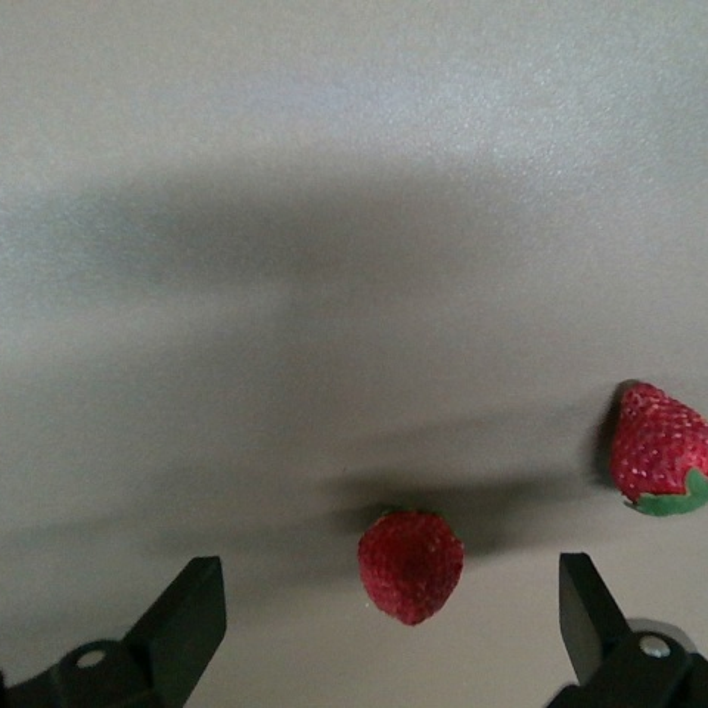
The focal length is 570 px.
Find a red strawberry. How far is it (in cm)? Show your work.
Location: (412, 552)
Edge pixels: (372, 601), (447, 525)
Size in pixels = √((447 - 372)² + (601 - 525)²) = 107 px
Real size ≈ 3.1 cm
Depth = focal length · real size / size in pixels = 570 · 3.1 / 107 = 16.5 cm
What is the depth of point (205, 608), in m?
0.138
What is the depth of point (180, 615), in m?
0.124
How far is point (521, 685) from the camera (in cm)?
20.2
